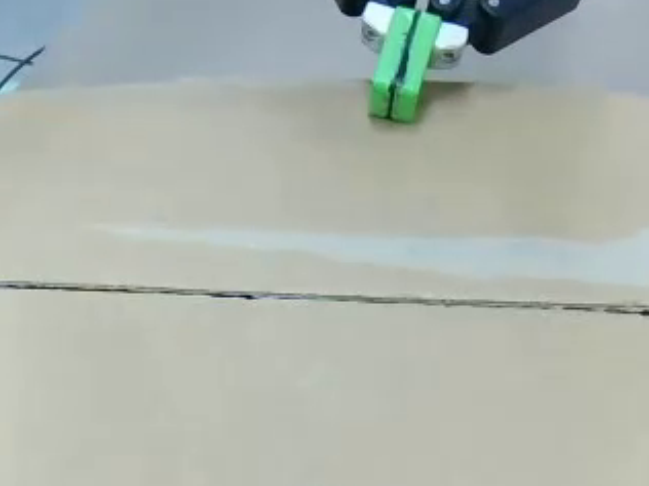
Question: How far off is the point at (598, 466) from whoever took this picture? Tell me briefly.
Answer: 167 mm from the camera.

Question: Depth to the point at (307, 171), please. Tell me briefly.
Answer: About 255 mm.

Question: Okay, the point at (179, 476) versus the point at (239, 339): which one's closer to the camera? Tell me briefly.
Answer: The point at (179, 476) is the nearer one.

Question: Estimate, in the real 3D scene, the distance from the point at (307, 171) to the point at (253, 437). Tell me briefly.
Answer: The distance is about 105 mm.

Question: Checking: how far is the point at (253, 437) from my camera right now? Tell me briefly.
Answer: 182 mm or so.

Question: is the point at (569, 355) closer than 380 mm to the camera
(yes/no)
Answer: yes

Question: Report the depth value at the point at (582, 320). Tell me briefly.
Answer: Approximately 203 mm.

